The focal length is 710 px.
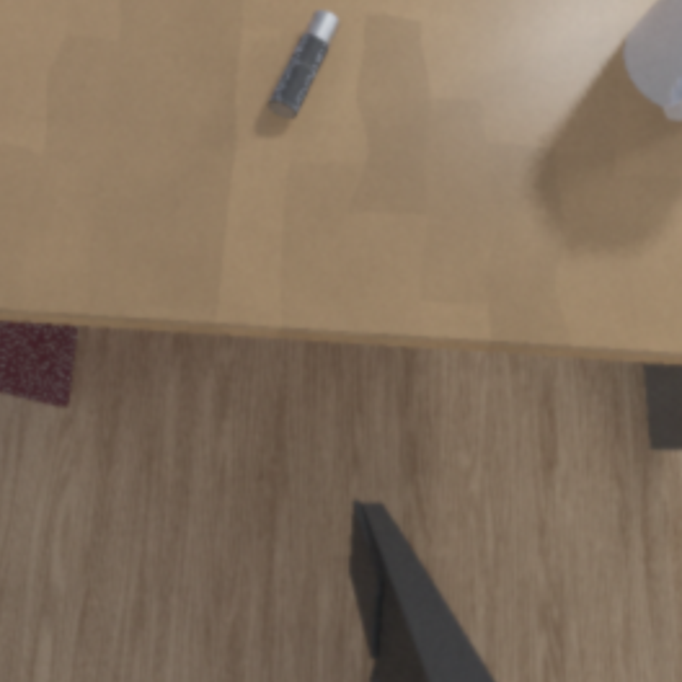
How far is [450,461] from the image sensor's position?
4.332 ft

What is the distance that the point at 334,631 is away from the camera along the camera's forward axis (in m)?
1.252

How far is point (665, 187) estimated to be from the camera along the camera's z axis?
1.427ft

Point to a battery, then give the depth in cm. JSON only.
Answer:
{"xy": [303, 63], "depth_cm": 40.0}

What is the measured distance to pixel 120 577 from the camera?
3.988ft

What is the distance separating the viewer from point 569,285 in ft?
1.373

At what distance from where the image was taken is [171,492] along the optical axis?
1247 millimetres

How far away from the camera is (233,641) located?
122.7cm

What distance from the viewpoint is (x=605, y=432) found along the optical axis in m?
1.364
